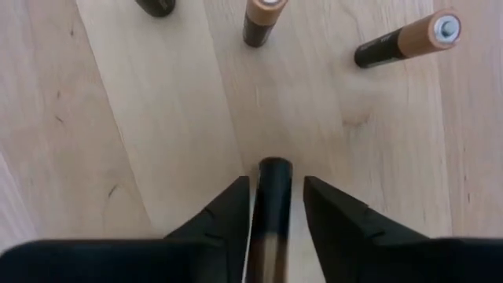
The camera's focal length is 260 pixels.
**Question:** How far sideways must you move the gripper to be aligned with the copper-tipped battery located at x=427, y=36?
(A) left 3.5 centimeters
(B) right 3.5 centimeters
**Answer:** B

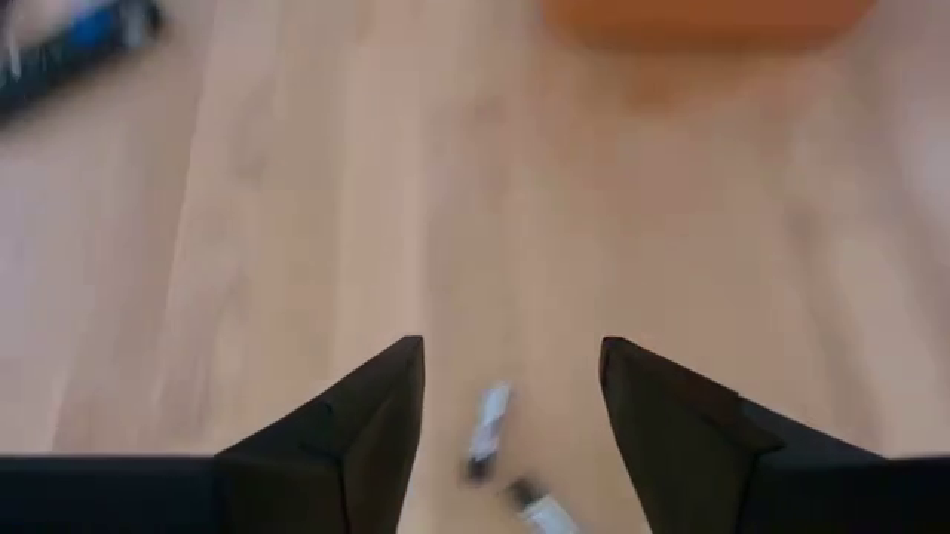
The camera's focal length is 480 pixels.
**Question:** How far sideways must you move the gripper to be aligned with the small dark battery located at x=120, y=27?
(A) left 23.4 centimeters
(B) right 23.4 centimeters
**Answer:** A

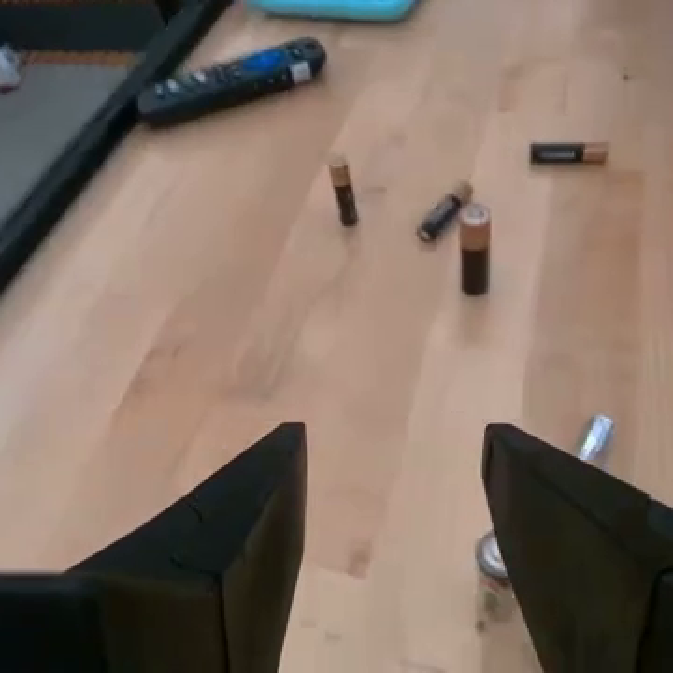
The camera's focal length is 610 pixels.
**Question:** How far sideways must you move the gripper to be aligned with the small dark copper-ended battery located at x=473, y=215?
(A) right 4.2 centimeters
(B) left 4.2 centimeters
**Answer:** A

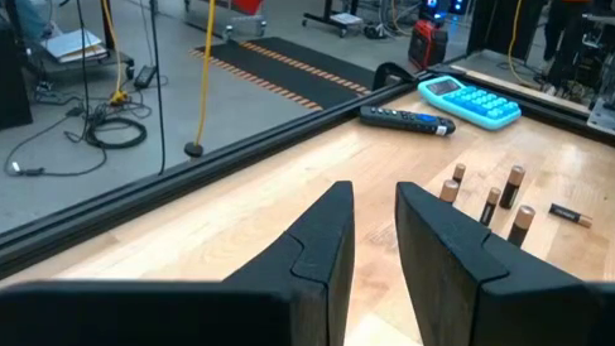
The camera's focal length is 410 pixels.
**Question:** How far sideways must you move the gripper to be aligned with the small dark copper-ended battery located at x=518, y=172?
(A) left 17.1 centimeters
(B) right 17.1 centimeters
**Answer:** B

